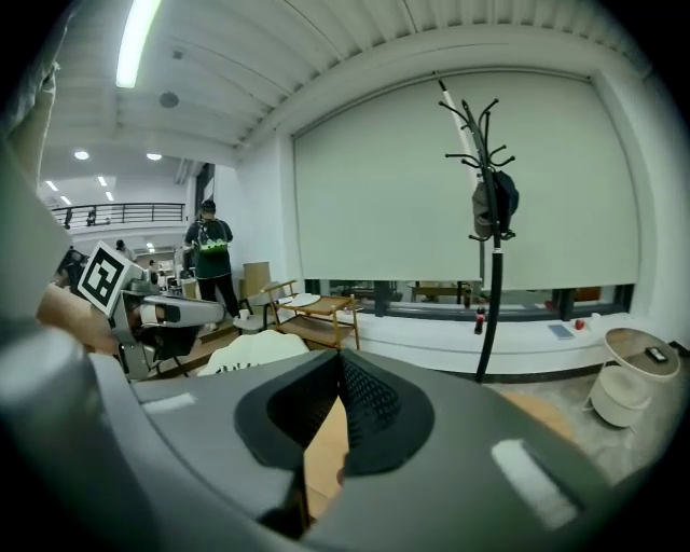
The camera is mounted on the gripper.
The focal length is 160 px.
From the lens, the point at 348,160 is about 53.4 in away.
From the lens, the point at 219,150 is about 68.5 in away.
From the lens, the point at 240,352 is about 40.8 in away.
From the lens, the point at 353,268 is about 58.8 in away.
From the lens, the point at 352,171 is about 53.5 in away.
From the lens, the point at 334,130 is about 54.3 in away.
